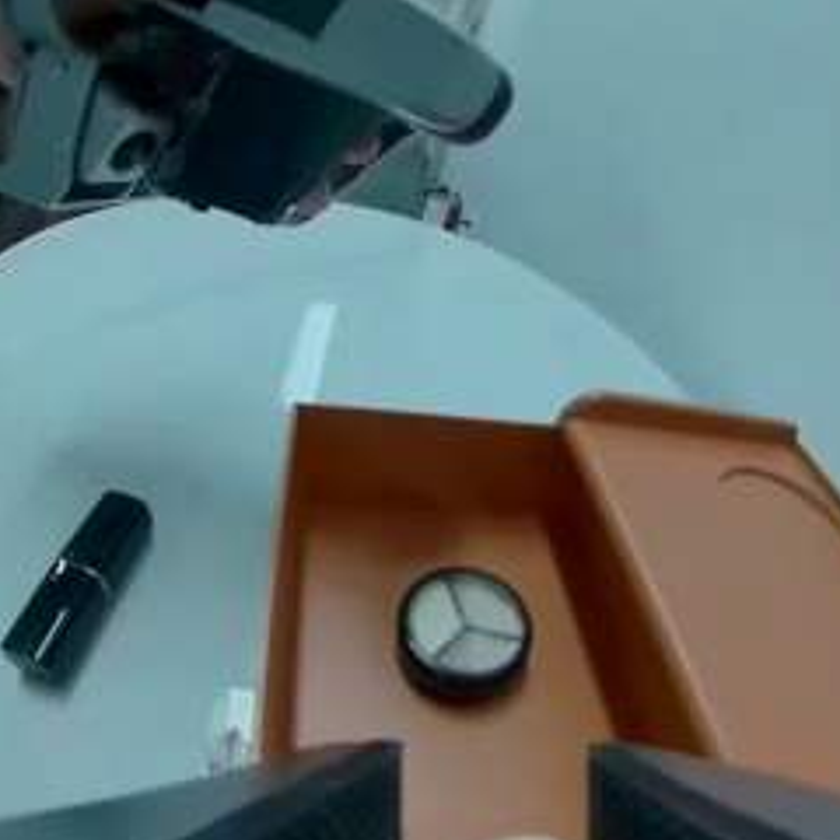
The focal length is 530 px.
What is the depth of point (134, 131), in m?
0.13
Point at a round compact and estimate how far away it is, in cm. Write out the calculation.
Location: (467, 631)
Edge pixels: (465, 568), (465, 701)
Size in the image = 701 - 568 = 133 px
Actual size: about 4.9 cm
Depth = focal length * actual size / size in the image = 530 * 4.9 / 133 = 19.5 cm
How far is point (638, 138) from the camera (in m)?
0.61
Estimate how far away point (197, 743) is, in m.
0.15
